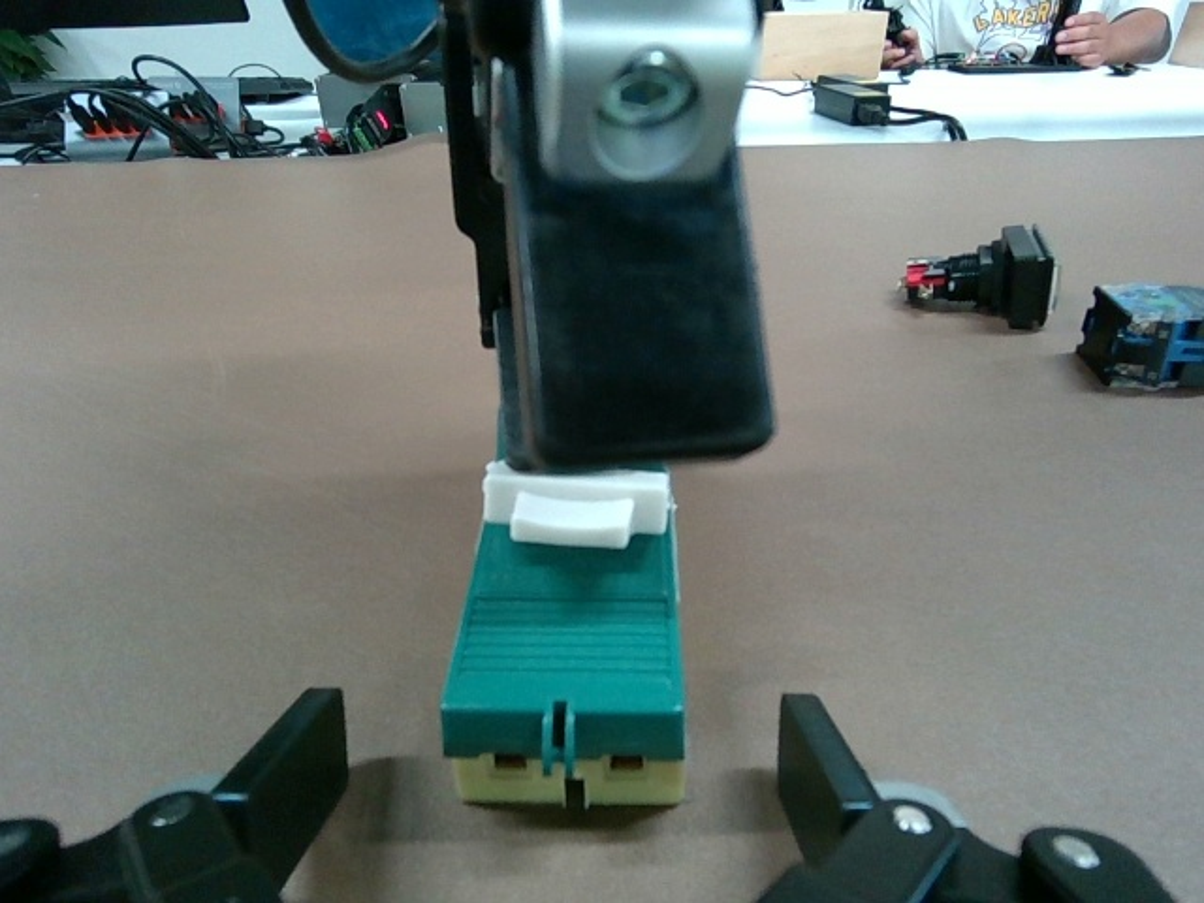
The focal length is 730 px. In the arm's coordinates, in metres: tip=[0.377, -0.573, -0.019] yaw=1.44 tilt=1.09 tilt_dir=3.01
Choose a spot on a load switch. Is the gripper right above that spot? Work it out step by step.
Load switch: at (565, 659)
Where the gripper would land: (562, 735)
Error right in the image ≈ 0.004 m
Error up in the image ≈ -0.012 m, ignoring height (the point only appears above the landing spot because of the viewpoint)
Image right, in the arm's axes = (cos(yaw), sin(yaw)) = (cos(1.44), sin(1.44)) = (0.130, 0.991)
Image up, in the arm's axes = (-sin(yaw), cos(yaw)) = (-0.991, 0.130)
Move = error right × image right + error up × image up = 0.004 × (0.130, 0.991) + (-0.012) × (-0.991, 0.130) = (0.012, 0.002) m
Goal = tip + move = (0.377, -0.573) + (0.012, 0.002) = (0.389, -0.571) m
Distance to move = √(0.012² + 0.002²) = 0.012 m
Lined up (within 0.02 m)? 0.012 < 0.02, so yes
